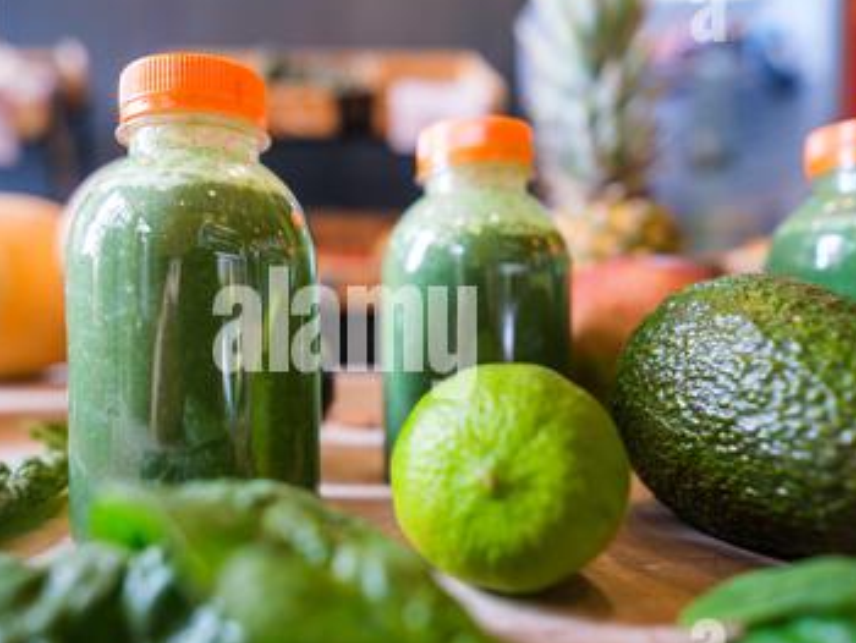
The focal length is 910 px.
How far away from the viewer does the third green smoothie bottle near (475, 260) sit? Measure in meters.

I'd estimate 0.292 m.

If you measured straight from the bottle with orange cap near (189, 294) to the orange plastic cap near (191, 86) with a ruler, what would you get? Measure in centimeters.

Close to 5.4 cm.

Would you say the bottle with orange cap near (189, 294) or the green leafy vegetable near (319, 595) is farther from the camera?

My answer is the bottle with orange cap.

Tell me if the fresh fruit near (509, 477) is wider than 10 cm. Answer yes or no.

No

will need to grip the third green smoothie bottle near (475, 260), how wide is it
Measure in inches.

That'd be about 2.4 in.

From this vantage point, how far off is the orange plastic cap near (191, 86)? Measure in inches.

9.3 in.

